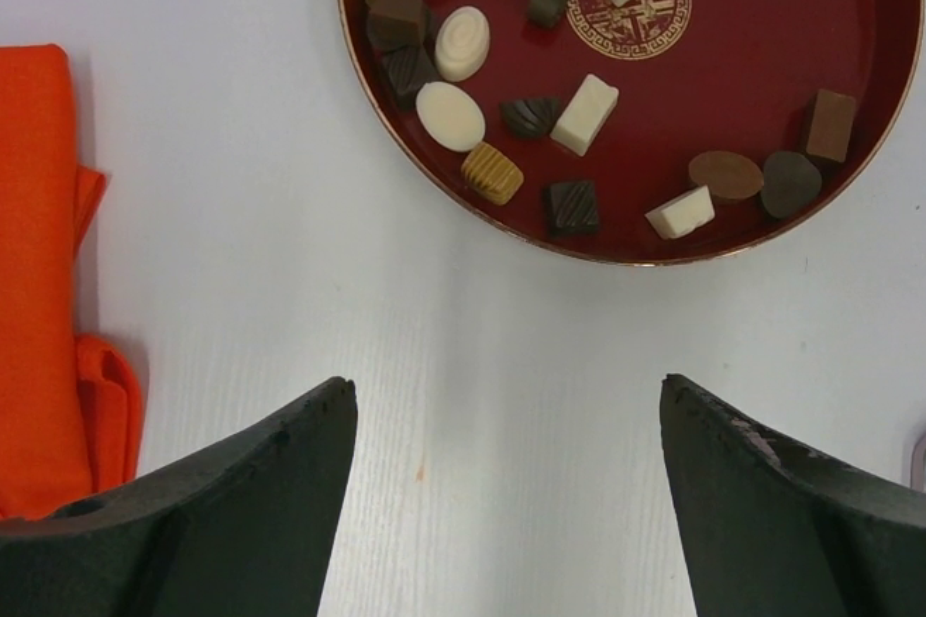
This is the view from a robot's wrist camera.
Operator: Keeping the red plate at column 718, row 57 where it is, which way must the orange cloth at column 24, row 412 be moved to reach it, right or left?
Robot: Right.
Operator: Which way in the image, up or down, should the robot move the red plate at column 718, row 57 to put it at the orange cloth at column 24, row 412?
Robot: Down.
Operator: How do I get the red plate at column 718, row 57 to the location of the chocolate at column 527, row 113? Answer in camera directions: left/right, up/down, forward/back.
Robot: Left: 10.4 centimeters, down: 4.0 centimeters, back: 2.8 centimeters.
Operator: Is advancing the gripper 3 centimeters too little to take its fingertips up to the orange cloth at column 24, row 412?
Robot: Yep.
